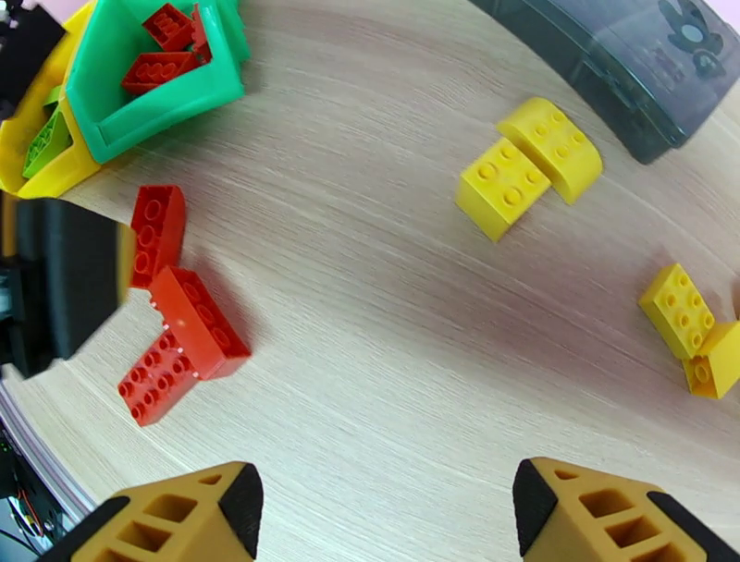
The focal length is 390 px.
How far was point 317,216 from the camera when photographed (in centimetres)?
21.2

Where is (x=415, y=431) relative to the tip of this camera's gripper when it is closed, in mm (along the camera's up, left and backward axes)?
(-25, -15, -106)

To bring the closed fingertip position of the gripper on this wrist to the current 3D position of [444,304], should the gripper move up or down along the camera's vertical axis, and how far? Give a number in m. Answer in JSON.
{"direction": "up", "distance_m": 0.042}

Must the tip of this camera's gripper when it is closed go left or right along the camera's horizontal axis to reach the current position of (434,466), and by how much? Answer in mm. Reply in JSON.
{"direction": "right", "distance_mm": 26}

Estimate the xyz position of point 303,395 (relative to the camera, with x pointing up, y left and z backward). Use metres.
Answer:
(-0.056, 0.042, -0.203)

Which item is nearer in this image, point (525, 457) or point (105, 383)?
point (525, 457)

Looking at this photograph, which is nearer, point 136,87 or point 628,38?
point 628,38

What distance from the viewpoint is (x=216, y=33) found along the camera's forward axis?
16.6 cm

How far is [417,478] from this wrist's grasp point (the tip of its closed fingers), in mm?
117

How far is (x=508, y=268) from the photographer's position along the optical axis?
0.200 metres

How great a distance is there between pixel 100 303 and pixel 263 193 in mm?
122

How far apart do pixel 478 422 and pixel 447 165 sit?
0.141 metres

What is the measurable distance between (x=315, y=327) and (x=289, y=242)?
0.162ft

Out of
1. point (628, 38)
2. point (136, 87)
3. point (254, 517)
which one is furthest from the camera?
point (136, 87)

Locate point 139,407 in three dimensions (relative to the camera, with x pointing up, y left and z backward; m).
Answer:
(-0.069, 0.144, -0.188)

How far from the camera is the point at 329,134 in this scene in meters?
0.217

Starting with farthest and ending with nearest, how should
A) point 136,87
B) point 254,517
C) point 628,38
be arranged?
point 136,87
point 628,38
point 254,517

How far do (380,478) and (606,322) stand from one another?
0.153m

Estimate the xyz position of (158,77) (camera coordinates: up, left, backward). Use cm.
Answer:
(15.7, 16.4, -21.3)

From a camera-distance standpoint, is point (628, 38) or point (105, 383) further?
point (105, 383)

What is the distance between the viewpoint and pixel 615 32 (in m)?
0.148

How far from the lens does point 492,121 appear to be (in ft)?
0.687

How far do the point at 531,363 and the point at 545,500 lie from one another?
0.131 meters

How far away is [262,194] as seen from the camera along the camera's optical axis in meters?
0.217

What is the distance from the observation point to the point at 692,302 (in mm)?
166

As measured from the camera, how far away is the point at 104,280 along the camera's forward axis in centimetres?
12.0

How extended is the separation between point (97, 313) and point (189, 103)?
5.68 inches
